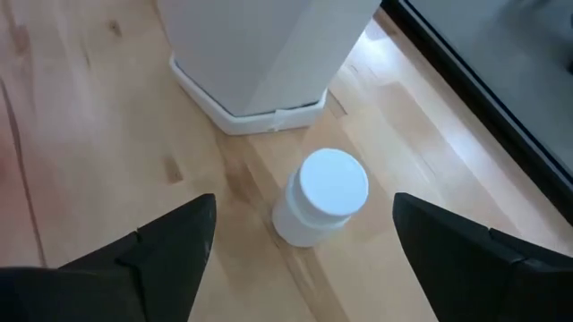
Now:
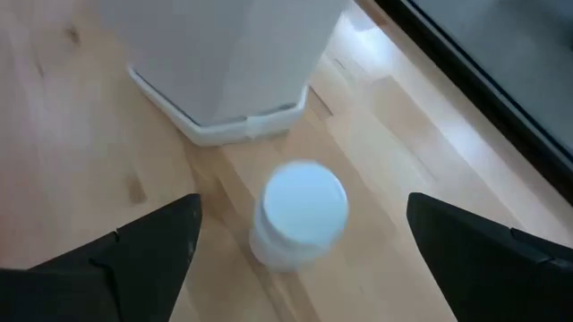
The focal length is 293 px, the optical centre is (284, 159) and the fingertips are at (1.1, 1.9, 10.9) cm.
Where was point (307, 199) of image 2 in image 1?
[337, 179]
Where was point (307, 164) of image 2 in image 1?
[336, 151]
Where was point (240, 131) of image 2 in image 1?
[267, 122]
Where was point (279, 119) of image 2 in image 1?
[302, 114]
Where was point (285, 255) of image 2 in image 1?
[312, 228]
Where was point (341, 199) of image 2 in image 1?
[364, 182]
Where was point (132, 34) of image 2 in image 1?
[188, 31]
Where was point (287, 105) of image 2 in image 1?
[311, 102]
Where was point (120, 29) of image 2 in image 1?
[177, 26]
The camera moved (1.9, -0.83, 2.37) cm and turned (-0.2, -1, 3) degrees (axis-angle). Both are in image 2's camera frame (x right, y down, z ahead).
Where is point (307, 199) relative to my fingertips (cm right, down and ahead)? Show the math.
In image 1: (337, 179)
Lens distortion: small
Without the rotation = (337, 179) rotated by (0.2, 1, -3) degrees = (343, 175)
Shift in x = 343 − 307 = 36 px
Pixels from centre = 343 − 284 = 59 px
Depth = (focal length × move right − pixels from centre × move ahead) ÷ shift = (293 × 1.9 − 59 × 2.37) ÷ 36 = (556.7 − 139.83) ÷ 36 = 416.87 ÷ 36 = 11.6 cm
Right of the camera = (x − centre x) × depth ÷ focal length = (307 − 284) × 11.6 ÷ 293 = 0.9 cm
Down from the camera = (y − centre y) × depth ÷ focal length = (199 − 159) × 11.6 ÷ 293 = 1.6 cm
Offset = (right, down, depth) − fingertips = (0.9, 1.6, 11.6) − (1.1, 1.9, 10.9) = (-0.2, -0.3, 0.7) cm
Between the fingers? maybe
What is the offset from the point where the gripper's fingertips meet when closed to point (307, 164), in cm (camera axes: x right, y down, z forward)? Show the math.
In image 1: (336, 151)
Lens distortion: small
Without the rotation = (336, 151) rotated by (0.2, 1, -3) degrees = (341, 147)
Shift in x = 341 − 307 = 34 px
Pixels from centre = 341 − 284 = 57 px
Depth = (focal length × move right − pixels from centre × move ahead) ÷ shift = (293 × 1.9 − 57 × 2.37) ÷ 34 = (556.7 − 135.09) ÷ 34 = 421.61 ÷ 34 = 12.4 cm
Right of the camera = (x − centre x) × depth ÷ focal length = (307 − 284) × 12.4 ÷ 293 = 1.0 cm
Down from the camera = (y − centre y) × depth ÷ focal length = (164 − 159) × 12.4 ÷ 293 = 0.2 cm
Offset = (right, down, depth) − fingertips = (1.0, 0.2, 12.4) − (1.1, 1.9, 10.9) = (-0.1, -1.7, 1.5) cm
Between the fingers? no
